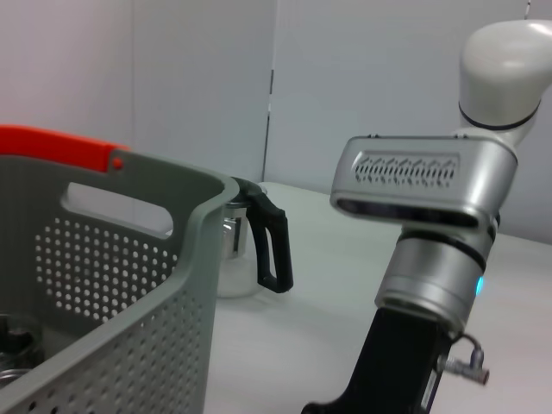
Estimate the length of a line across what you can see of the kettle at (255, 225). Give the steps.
Actual span ≈ 12.9 cm
Edge pixels: (255, 184), (255, 292)
Span in pixels = 292 − 184 = 108 px
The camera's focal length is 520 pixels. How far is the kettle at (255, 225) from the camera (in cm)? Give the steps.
Distance from the camera = focal length × actual span ÷ span in pixels = 520 × 12.9 ÷ 108 = 62.1 cm
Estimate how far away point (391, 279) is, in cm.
31.7
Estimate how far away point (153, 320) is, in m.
0.287
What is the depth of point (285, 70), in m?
0.924
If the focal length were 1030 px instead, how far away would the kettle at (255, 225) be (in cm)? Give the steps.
Distance from the camera = focal length × actual span ÷ span in pixels = 1030 × 12.9 ÷ 108 = 123.0 cm
